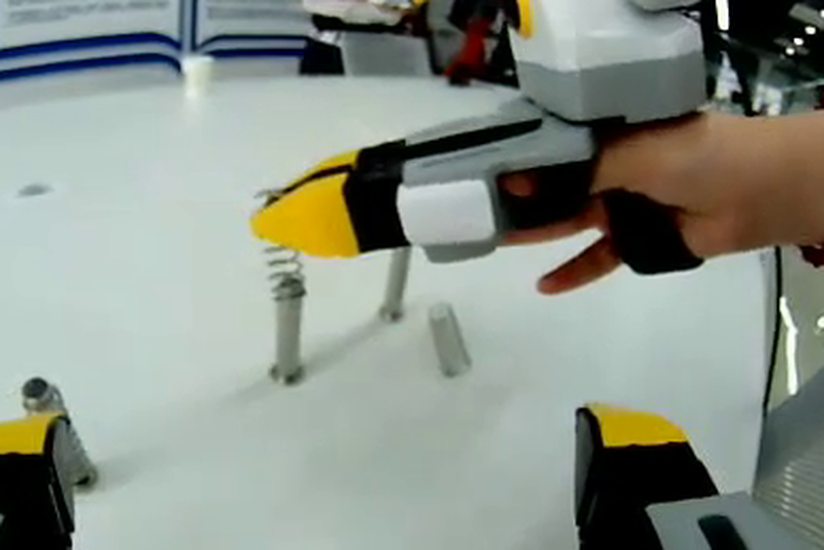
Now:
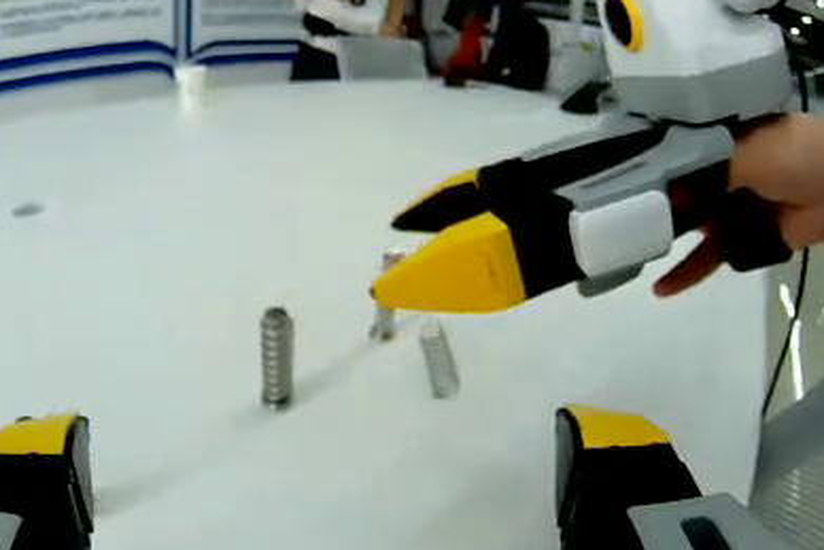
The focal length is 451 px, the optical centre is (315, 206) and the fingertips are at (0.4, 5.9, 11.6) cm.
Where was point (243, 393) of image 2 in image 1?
[248, 369]
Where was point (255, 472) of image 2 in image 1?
[262, 446]
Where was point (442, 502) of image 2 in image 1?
[452, 481]
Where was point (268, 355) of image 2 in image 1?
[280, 329]
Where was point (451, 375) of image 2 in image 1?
[463, 356]
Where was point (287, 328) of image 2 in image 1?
[298, 300]
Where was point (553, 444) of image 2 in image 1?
[572, 441]
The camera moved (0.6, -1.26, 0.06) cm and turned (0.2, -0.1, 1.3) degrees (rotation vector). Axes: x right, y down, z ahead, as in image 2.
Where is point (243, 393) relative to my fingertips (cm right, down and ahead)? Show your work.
Match in image 1: (248, 369)
Lens distortion: too large to triangulate
Depth ~ 22.3 cm
Right of the camera ~ -3.8 cm
Down from the camera ~ 10.0 cm
From the fingertips = (right, down, depth) - fingertips = (-3.8, 10.0, 22.3) - (0.4, 5.9, 11.6) = (-4.2, 4.1, 10.7) cm
Between the fingers? no
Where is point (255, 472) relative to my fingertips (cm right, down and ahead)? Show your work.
Match in image 1: (262, 446)
Lens distortion: too large to triangulate
Depth ~ 17.7 cm
Right of the camera ~ -2.7 cm
Down from the camera ~ 12.0 cm
From the fingertips = (right, down, depth) - fingertips = (-2.7, 12.0, 17.7) - (0.4, 5.9, 11.6) = (-3.1, 6.1, 6.1) cm
Between the fingers? no
